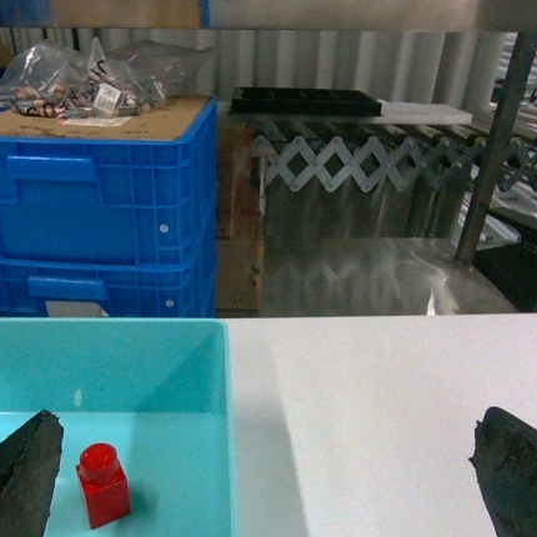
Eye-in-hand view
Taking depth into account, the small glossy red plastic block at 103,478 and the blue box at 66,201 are 38.1 centimeters apart.
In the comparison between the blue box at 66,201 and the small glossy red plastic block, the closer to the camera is the small glossy red plastic block.
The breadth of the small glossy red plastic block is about 3.2 centimeters.
